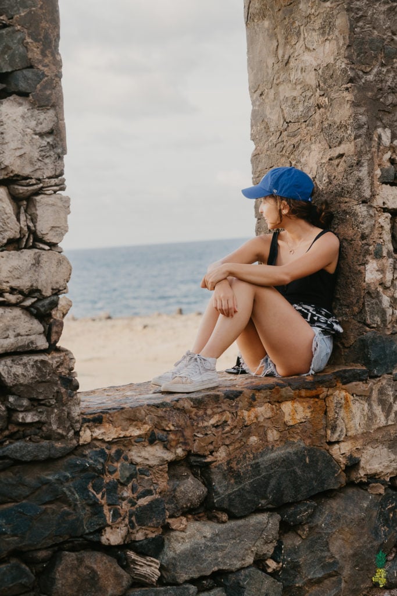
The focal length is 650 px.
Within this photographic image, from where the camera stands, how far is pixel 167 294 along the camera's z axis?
120 feet

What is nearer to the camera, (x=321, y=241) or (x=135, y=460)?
(x=135, y=460)

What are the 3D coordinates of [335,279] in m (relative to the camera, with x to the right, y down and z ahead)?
(0.69, -0.09, 3.28)

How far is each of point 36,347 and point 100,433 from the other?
0.42 m

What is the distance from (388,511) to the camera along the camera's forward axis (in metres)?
3.29

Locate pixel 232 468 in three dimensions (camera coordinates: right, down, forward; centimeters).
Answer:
(14, 73, 280)

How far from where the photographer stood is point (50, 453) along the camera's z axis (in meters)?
2.35

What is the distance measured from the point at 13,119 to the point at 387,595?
2.75m

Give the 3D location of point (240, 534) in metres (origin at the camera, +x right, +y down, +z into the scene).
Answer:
(0.18, 1.01, 2.79)

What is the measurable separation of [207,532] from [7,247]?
1.41 m

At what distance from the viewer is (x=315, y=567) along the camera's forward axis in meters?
3.02

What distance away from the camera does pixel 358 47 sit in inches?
125

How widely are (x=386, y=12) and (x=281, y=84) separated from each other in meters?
0.61

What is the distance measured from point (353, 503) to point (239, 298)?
1.16 m

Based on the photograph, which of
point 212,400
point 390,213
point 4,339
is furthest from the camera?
point 390,213

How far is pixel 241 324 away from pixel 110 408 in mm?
731

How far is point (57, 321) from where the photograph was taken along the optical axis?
7.86 feet

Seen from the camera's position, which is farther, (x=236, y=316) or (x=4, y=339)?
(x=236, y=316)

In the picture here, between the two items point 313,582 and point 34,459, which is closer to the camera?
point 34,459

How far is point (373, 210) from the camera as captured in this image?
318cm

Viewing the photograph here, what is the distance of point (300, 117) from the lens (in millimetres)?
3408

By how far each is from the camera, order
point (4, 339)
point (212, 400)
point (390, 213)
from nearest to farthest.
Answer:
point (4, 339) → point (212, 400) → point (390, 213)

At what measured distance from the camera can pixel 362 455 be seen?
10.5 ft
